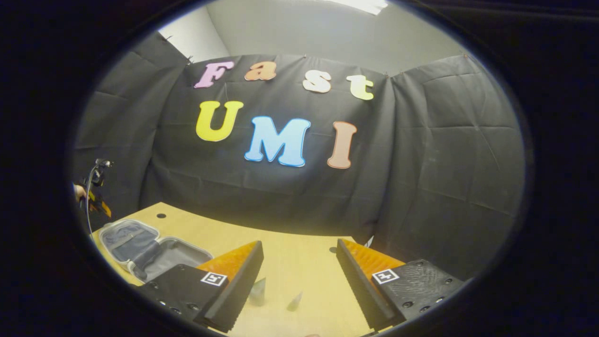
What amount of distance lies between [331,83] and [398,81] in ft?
1.584

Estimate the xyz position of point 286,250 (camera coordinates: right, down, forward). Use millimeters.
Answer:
(-49, 364, 537)

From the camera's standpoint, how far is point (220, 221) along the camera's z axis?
0.786 m

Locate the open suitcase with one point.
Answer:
(142,250)

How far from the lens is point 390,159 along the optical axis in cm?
79.4

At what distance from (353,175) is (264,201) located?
0.510 m

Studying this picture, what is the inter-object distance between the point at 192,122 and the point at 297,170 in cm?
72.1

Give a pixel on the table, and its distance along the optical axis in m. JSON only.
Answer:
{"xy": [299, 264], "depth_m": 0.458}

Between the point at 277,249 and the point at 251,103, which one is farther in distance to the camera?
the point at 251,103

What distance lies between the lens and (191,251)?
0.319m

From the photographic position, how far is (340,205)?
82.5cm

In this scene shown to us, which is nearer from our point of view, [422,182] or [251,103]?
[422,182]

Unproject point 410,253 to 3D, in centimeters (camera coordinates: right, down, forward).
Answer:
(58.8, 47.8, 54.0)

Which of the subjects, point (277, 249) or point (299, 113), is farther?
point (299, 113)

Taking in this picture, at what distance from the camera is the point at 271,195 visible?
0.801 meters

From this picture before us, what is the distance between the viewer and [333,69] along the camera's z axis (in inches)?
30.54

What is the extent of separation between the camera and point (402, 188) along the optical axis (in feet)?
2.329

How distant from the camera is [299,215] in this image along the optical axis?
2.677ft

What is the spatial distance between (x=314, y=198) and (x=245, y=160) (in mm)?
430
